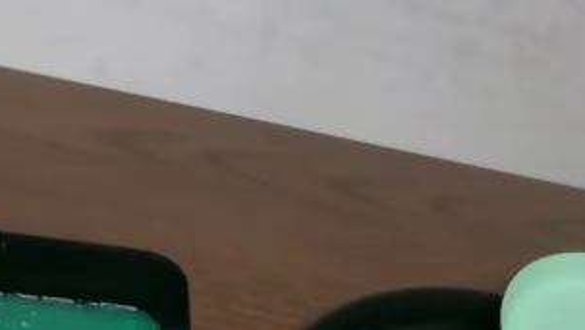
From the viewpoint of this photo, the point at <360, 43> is 60 cm away.
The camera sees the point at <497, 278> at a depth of 49 cm.
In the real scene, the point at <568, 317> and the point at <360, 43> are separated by 30 cm, point to point.
